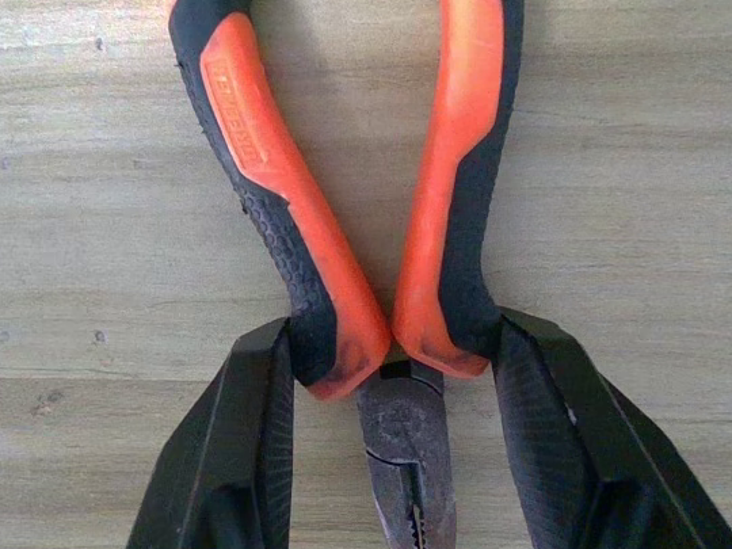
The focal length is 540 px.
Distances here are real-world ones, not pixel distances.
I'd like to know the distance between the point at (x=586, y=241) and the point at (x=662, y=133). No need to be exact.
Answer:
2 centimetres
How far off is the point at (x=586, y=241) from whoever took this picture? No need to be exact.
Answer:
10 centimetres
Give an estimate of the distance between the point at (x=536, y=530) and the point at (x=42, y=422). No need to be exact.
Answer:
11 centimetres
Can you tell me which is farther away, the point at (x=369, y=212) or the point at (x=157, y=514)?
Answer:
the point at (x=369, y=212)
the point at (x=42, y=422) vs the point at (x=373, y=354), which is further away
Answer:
the point at (x=42, y=422)
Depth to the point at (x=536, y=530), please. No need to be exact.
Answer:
8 centimetres
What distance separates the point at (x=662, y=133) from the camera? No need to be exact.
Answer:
10 centimetres
